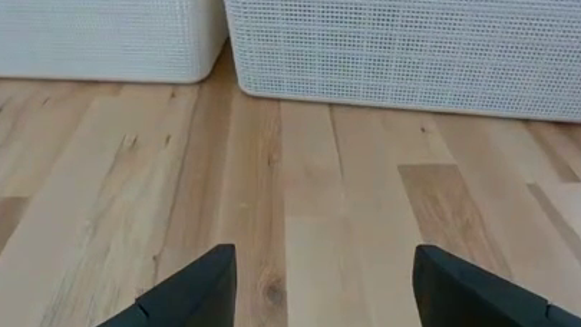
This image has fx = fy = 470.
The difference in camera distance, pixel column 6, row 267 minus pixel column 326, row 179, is -6.9 cm.
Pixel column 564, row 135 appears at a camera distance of 39.3 cm.
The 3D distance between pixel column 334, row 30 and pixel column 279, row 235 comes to 18.6 cm.
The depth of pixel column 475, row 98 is 41.1 cm.
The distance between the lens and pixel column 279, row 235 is 29.4 cm.
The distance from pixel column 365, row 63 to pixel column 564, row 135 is 17.8 cm.
